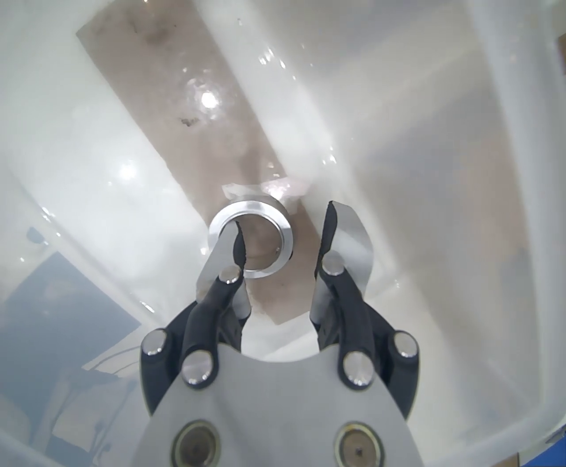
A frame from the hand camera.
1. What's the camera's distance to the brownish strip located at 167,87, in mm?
103 millimeters
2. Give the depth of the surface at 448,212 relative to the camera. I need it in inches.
5.4 inches
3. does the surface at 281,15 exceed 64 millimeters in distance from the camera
yes
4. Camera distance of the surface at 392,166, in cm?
12.4 centimeters
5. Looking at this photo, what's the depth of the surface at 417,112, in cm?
11.5 centimeters
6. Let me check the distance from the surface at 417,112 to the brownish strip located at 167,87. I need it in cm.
13.4 centimeters
